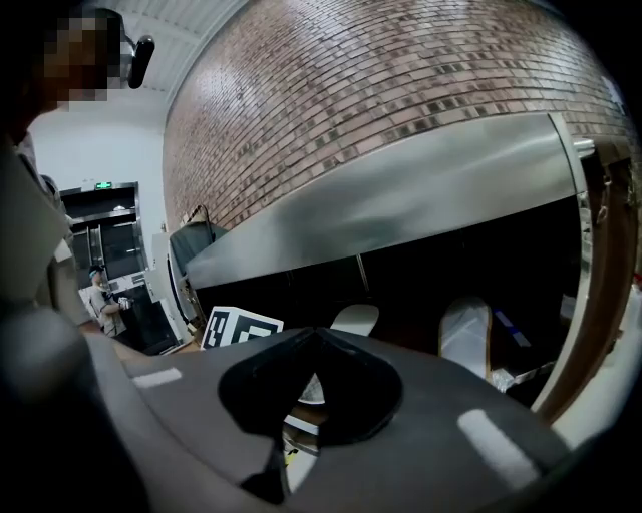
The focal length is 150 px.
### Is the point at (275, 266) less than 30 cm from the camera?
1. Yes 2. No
1.

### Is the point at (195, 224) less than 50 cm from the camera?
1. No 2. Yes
1.

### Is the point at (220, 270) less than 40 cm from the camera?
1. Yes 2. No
1.

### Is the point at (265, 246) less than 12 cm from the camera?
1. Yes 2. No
2.

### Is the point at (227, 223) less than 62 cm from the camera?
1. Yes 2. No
2.

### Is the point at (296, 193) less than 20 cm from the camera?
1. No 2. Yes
2.

